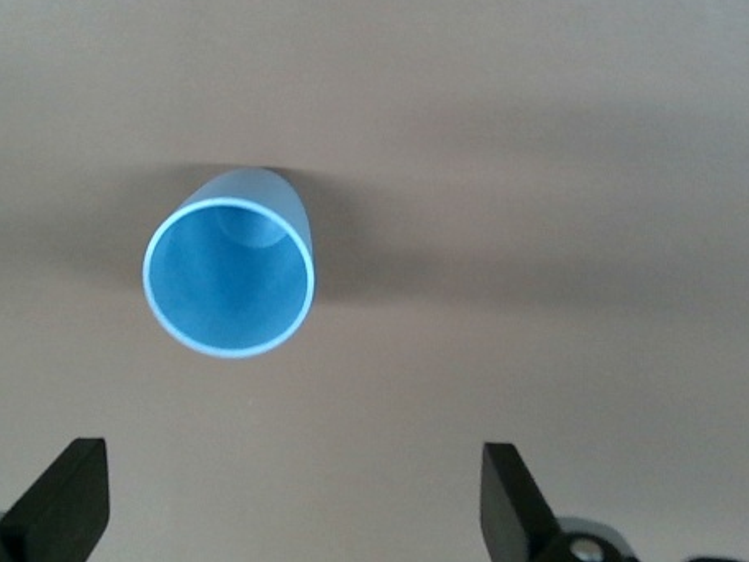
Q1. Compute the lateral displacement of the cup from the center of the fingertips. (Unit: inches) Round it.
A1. 2 in left

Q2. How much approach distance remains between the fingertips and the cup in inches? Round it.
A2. 8 in

